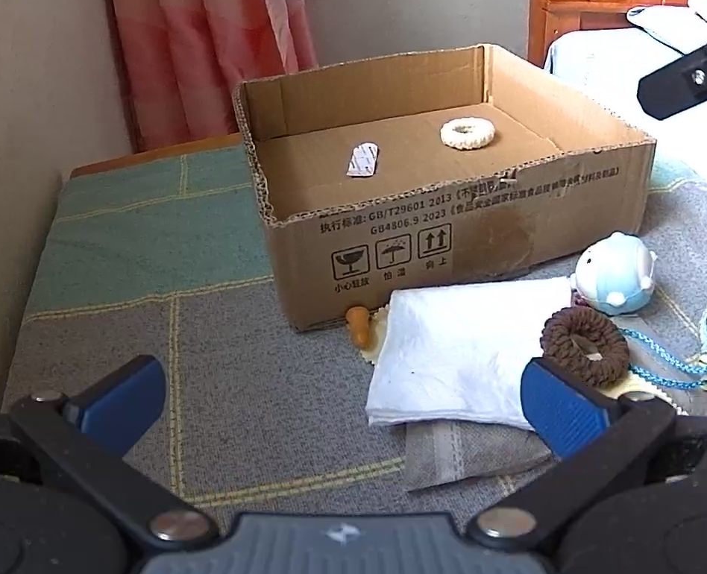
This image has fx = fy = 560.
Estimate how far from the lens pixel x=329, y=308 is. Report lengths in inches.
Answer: Around 12.2 in.
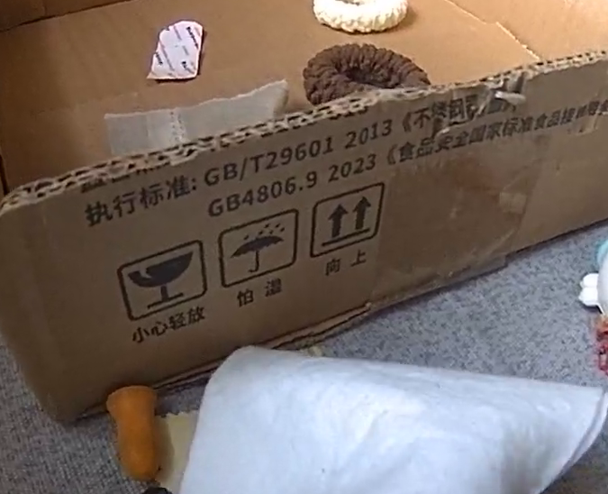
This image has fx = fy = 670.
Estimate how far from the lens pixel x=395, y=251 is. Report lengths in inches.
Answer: Around 7.3 in.
